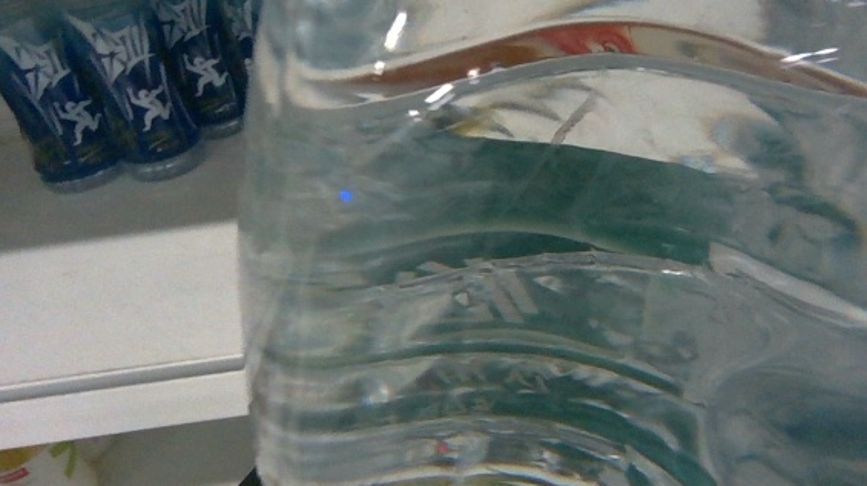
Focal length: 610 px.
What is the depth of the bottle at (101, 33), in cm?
44.5
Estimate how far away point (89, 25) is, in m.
0.44
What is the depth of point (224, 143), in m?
0.55
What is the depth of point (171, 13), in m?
0.49
